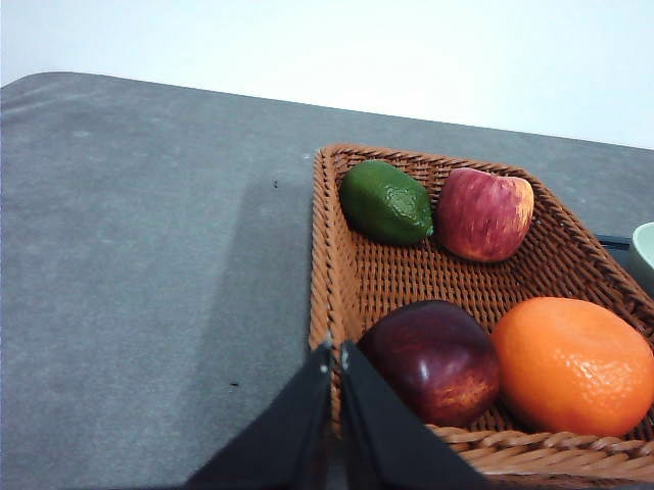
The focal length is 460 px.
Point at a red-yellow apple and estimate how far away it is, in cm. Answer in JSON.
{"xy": [485, 214], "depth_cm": 33.5}
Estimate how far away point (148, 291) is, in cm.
30.9
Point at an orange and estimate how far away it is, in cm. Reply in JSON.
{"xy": [572, 363], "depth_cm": 21.2}
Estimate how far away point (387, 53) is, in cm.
67.5
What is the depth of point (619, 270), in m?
0.299
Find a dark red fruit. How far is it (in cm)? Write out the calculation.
Pixel: (438, 359)
Edge pixels: (395, 309), (483, 412)
Apparent size = √((483 − 395)² + (412 − 309)²) = 135 px
Real size ≈ 6.0 cm
Distance from the camera = focal length × real size ÷ apparent size = 460 × 6.0 ÷ 135 = 20.4 cm
